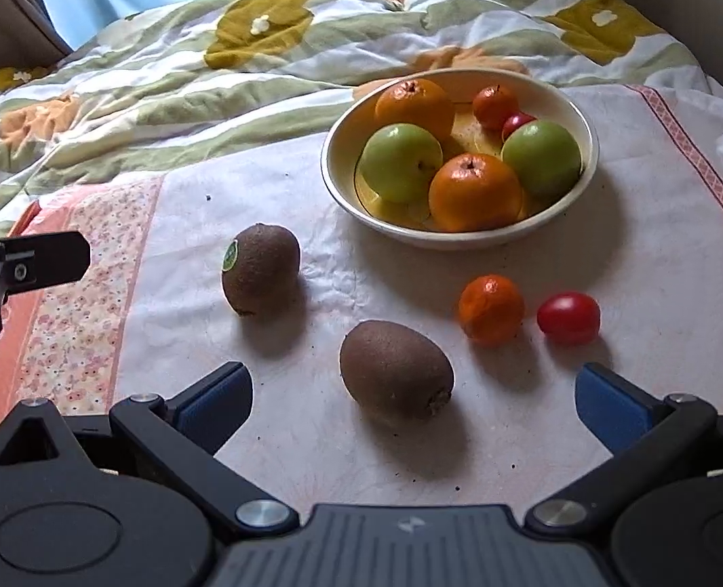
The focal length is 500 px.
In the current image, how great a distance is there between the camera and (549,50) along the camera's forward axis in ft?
2.356

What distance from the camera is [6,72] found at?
116.3cm

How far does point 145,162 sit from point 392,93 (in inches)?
24.01

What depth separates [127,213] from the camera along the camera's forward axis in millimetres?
421

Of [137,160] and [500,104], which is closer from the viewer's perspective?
[500,104]

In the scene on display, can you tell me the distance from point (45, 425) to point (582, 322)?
9.67 inches

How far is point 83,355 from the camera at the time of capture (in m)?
0.334

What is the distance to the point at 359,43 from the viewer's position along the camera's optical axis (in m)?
0.810

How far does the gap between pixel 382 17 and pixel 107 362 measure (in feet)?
2.504

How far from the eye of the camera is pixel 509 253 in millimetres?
312

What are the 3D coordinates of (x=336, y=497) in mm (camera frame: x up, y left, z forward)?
(-105, 15, 245)

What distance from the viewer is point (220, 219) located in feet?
1.274

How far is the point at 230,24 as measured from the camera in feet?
3.156

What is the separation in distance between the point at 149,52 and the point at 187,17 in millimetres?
124

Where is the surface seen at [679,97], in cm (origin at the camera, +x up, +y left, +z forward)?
(16.8, -27.8, 35.6)

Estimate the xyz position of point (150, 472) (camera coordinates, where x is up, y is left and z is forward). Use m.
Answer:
(-0.031, 0.036, 0.077)

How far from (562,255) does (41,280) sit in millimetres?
284

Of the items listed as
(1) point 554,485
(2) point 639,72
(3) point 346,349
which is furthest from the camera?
(2) point 639,72

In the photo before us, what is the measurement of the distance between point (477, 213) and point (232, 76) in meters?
0.744

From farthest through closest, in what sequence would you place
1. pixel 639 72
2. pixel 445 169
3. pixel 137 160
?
pixel 137 160 → pixel 639 72 → pixel 445 169

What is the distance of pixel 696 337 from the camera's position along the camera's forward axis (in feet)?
0.811

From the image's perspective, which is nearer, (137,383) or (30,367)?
(137,383)

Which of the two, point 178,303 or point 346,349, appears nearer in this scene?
point 346,349
